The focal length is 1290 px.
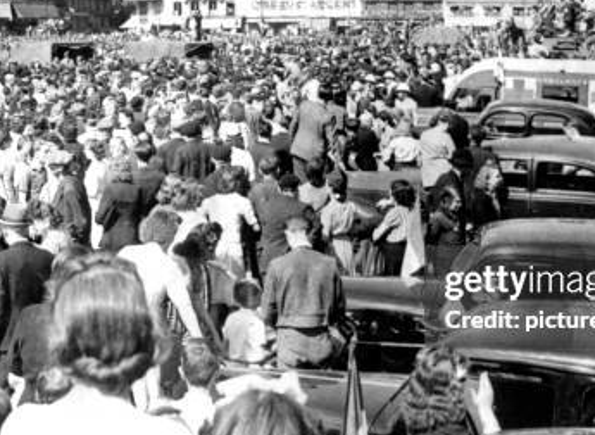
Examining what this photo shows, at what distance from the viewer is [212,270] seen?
10.5m

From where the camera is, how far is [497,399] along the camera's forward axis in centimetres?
634

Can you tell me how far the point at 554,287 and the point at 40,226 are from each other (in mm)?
3531

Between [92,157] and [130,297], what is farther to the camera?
[92,157]

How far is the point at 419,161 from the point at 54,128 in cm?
488

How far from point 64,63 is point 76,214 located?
29.9 m

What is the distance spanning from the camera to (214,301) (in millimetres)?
10537

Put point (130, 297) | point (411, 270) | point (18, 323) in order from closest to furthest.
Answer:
point (130, 297) < point (18, 323) < point (411, 270)

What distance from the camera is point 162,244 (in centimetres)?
939

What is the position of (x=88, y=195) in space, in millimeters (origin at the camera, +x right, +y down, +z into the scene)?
(-2221, -231, 13810)

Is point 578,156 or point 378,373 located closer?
point 378,373

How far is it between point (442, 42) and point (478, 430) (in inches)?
1921

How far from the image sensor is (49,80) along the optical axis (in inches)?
1223

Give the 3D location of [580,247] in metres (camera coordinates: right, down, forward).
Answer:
(1.87, 0.20, 8.52)

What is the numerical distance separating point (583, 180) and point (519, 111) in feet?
14.3

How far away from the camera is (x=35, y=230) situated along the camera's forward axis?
8979mm

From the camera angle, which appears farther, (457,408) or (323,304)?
(323,304)

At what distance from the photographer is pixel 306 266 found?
28.8 ft

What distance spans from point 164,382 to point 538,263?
256 centimetres

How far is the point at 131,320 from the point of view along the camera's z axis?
3.87 metres

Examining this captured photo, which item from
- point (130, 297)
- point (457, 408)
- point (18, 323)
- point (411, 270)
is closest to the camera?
point (130, 297)

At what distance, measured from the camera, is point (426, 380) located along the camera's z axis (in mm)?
6106

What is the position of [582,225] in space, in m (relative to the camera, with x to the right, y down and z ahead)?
(2.02, 0.06, 9.13)
